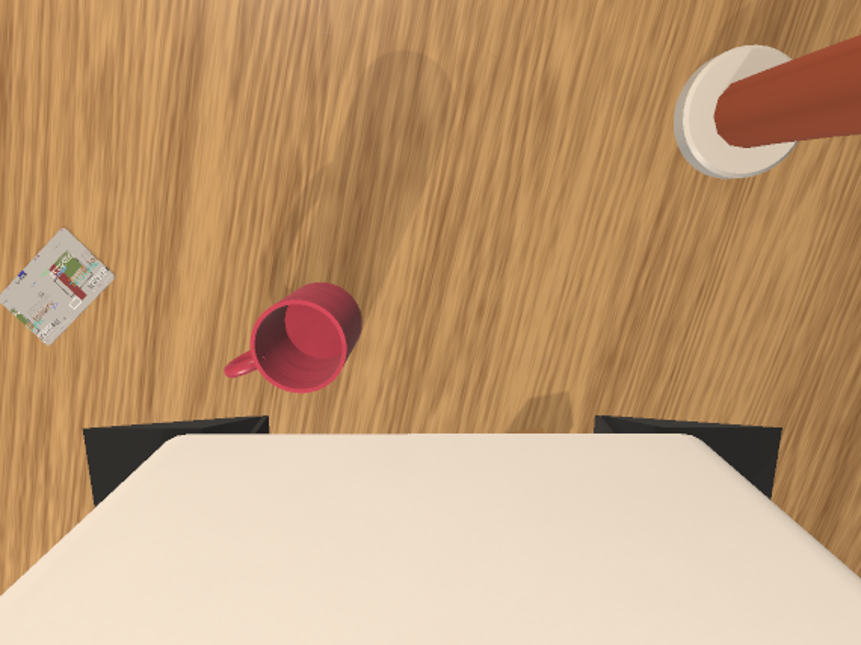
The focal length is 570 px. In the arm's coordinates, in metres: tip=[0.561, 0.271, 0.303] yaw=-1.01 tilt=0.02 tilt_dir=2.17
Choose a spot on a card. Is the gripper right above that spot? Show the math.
Card: at (56, 286)
Going straight down, the gripper lands at: (434, 282)
Gap right in the image ≈ -0.305 m
Gap up in the image ≈ -0.002 m
Image right, in the arm's axes = (cos(yaw), sin(yaw)) = (cos(-1.01), sin(-1.01)) = (0.532, -0.847)
Image up, in the arm's axes = (-sin(yaw), cos(yaw)) = (0.847, 0.532)
Move = gap right * image right + gap up * image up = -0.305 * (0.532, -0.847) + (-0.002) * (0.847, 0.532) = (-0.164, 0.257) m
New position = tip + move = (0.561, 0.271) + (-0.164, 0.257) = (0.397, 0.528) m
Distance to move = sqrt((-0.164)^2 + 0.257^2) = 0.305 m
Lined up (within 0.02 m)? 0.305 >= 0.02, so no
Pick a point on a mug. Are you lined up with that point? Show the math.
Mug: at (302, 339)
Going straight down, the gripper lands at: (434, 282)
Gap right in the image ≈ -0.108 m
Gap up in the image ≈ -0.046 m
Image right, in the arm's axes = (cos(yaw), sin(yaw)) = (cos(-1.01), sin(-1.01)) = (0.532, -0.847)
Image up, in the arm's axes = (-sin(yaw), cos(yaw)) = (0.847, 0.532)
Move = gap right * image right + gap up * image up = -0.108 * (0.532, -0.847) + (-0.046) * (0.847, 0.532) = (-0.096, 0.067) m
New position = tip + move = (0.561, 0.271) + (-0.096, 0.067) = (0.465, 0.338) m
Distance to move = sqrt((-0.096)^2 + 0.067^2) = 0.117 m
Lined up (within 0.02 m)? 0.117 >= 0.02, so no
